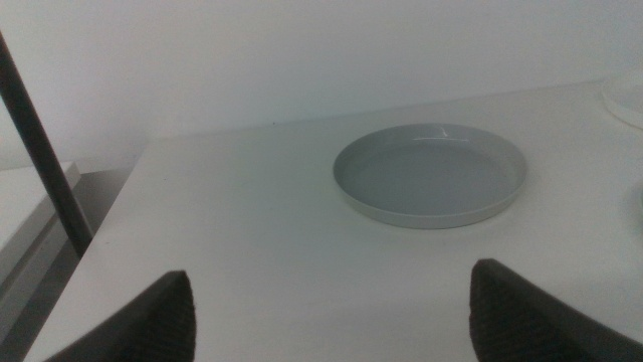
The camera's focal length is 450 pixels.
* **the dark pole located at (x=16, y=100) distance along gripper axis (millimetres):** 273
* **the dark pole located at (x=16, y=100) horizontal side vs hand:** left
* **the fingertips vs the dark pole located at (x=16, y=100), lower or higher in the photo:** lower
